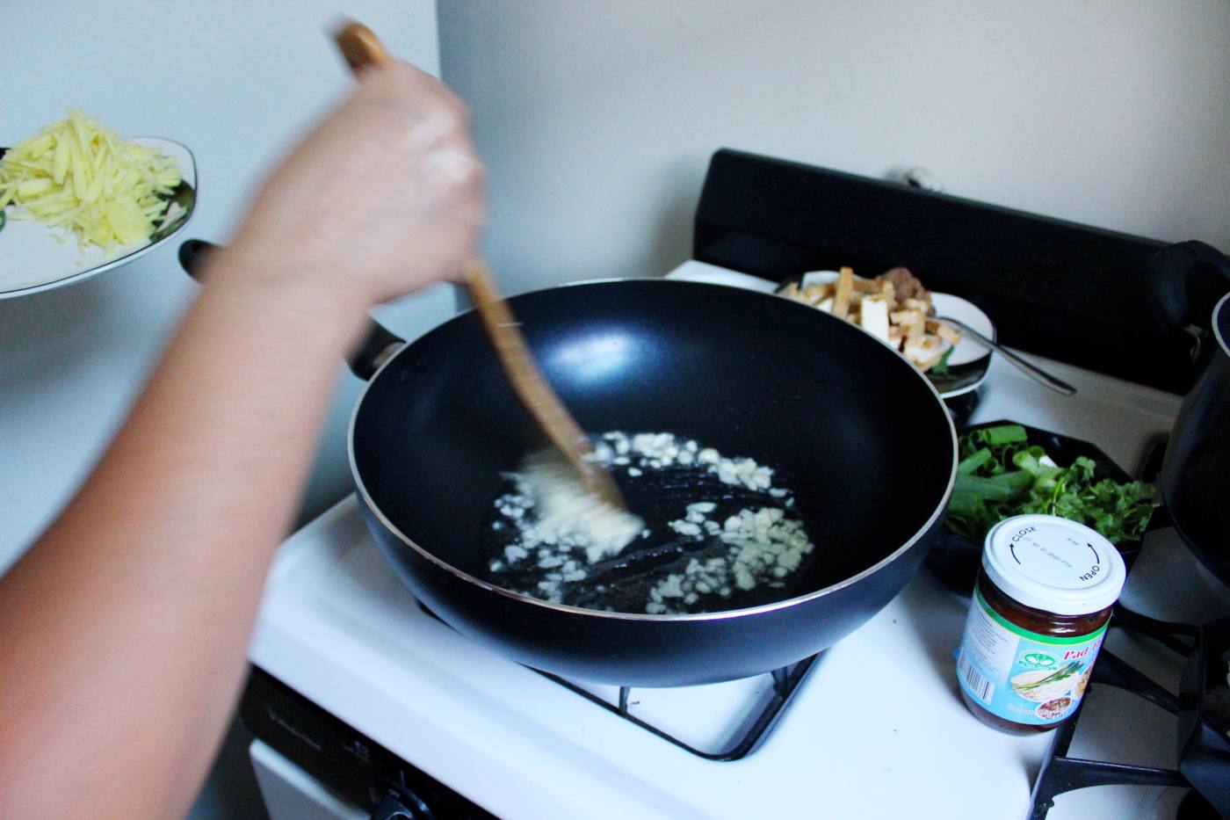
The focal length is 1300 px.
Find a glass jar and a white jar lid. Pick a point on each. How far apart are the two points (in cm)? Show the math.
Glass jar: pixel (1036, 620), depth ≈ 56.0 cm
White jar lid: pixel (1053, 564), depth ≈ 56.8 cm
Offset in the image plane ≈ 2.6 cm
Depth offset = 56.8 - 56.0 = 0.8 cm
Distance = √(offset in the image plane² + depth offset²) = √(2.6² + 0.8²) = 2.7 cm
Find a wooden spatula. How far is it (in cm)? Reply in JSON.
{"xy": [508, 329], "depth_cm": 63.0}
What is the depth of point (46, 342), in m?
0.780
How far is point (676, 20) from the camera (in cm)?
90.1
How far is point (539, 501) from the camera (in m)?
0.726
